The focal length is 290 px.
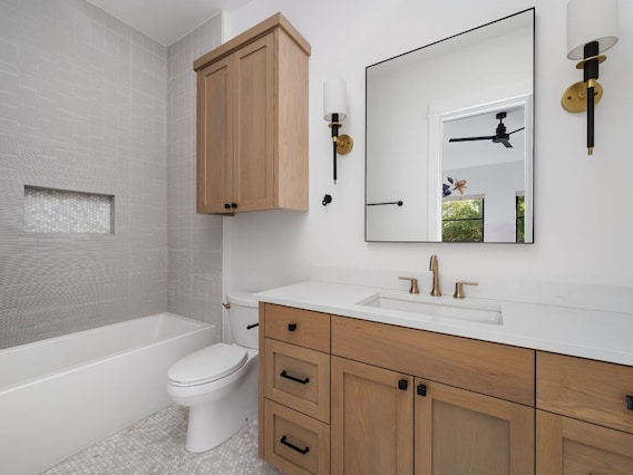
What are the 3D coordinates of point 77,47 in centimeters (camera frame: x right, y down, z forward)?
(-173, -137, 200)

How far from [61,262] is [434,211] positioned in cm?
240

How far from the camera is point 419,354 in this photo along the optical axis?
0.97 m

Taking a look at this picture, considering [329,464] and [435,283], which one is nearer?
[329,464]

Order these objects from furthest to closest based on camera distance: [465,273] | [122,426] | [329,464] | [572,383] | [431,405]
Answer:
1. [122,426]
2. [465,273]
3. [329,464]
4. [431,405]
5. [572,383]

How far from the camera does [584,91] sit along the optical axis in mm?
1141

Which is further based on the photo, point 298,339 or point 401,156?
point 401,156

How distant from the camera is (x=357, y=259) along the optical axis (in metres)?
1.66

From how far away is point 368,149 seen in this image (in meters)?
1.62

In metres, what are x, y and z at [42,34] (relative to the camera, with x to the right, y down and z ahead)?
(-1.82, -1.35, 1.83)

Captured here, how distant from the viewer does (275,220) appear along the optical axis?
77.5 inches

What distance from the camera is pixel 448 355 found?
92 cm

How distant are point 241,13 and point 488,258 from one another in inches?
93.0

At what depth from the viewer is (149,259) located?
2.44 metres

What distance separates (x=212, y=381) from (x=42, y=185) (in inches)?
67.9

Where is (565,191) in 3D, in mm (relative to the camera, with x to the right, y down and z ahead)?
(967, -181, 1194)

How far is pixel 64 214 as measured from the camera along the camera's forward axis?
199cm

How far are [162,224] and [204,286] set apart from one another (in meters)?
0.73

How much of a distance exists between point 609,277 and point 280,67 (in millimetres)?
1733

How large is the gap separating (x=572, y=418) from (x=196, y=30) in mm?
3142

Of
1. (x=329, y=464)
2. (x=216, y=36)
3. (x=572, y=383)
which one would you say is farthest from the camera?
(x=216, y=36)

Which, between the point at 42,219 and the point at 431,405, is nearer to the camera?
the point at 431,405

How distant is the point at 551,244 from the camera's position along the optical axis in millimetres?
1221
